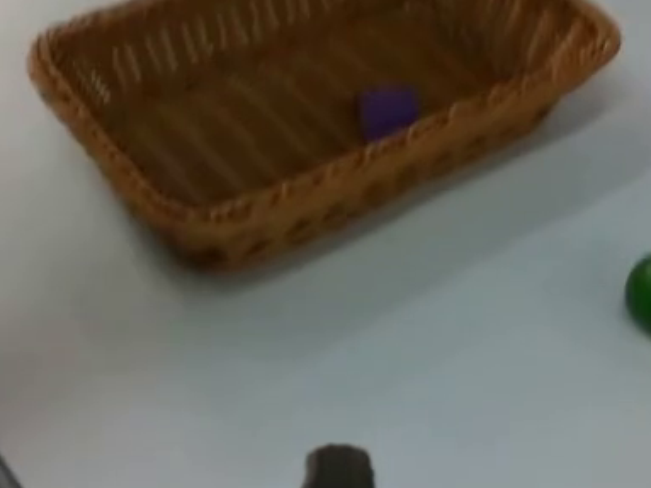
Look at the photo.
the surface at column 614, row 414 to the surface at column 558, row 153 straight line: 18.0 cm
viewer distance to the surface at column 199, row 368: 49.3 cm
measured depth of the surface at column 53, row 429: 46.9 cm
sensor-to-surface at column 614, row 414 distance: 47.8 cm
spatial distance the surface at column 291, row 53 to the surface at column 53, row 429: 29.8 cm
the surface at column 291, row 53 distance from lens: 65.9 cm
